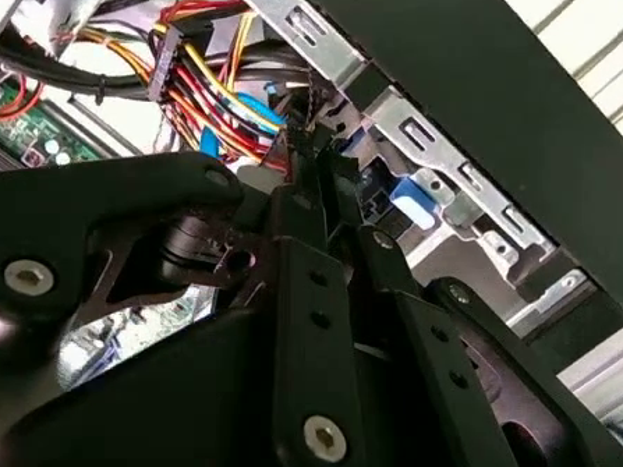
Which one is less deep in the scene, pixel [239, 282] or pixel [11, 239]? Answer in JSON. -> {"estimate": "pixel [11, 239]"}
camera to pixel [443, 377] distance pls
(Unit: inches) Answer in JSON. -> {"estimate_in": 3.3}
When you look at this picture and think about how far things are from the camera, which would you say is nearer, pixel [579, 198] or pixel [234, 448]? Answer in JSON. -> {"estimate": "pixel [234, 448]"}
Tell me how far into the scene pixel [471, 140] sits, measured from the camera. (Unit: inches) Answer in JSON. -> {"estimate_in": 6.7}
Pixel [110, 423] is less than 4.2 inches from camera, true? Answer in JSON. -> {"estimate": true}
